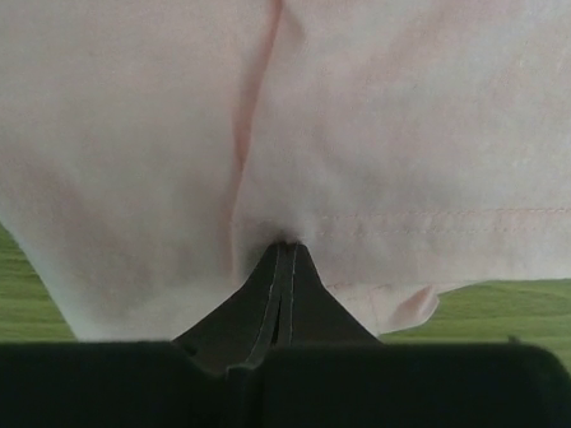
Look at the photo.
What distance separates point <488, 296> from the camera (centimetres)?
18.5
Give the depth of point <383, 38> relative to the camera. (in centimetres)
11.6
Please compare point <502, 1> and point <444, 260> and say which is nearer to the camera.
point <502, 1>
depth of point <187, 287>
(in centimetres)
15.6
